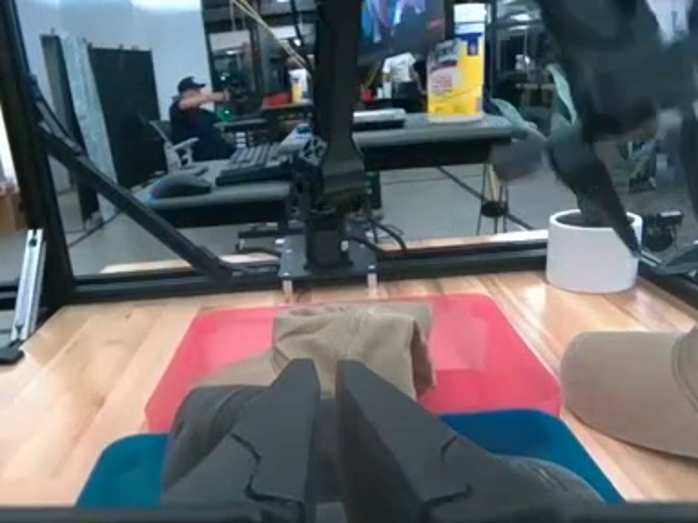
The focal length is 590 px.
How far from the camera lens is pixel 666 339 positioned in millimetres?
463

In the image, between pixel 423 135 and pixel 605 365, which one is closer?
pixel 605 365

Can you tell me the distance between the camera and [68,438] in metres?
0.451

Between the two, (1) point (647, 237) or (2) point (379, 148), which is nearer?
(1) point (647, 237)

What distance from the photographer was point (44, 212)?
0.709m

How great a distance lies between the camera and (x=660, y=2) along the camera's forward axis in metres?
0.388

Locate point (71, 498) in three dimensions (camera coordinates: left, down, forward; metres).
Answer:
(0.191, 0.164, 0.380)

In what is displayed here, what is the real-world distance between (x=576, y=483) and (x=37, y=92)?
69.3 cm

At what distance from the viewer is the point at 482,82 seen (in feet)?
3.765

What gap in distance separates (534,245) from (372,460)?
30.52 inches

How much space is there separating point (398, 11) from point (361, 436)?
118.9 cm

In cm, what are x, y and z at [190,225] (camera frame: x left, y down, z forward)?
(30.5, -6.9, 110.3)

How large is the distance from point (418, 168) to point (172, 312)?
0.613m

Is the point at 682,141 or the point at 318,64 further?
the point at 318,64

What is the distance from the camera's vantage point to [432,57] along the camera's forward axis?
1117 millimetres

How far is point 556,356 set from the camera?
555 millimetres

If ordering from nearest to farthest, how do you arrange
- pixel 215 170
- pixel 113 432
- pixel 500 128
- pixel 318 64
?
1. pixel 113 432
2. pixel 318 64
3. pixel 500 128
4. pixel 215 170

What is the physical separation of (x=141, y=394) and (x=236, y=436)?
0.487m

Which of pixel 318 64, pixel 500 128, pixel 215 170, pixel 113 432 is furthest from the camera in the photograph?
pixel 215 170

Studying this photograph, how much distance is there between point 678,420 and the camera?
0.405m

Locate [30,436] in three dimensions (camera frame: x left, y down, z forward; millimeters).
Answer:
(264, 145, 453)

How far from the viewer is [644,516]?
38 mm

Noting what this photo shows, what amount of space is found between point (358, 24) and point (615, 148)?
1.160 feet
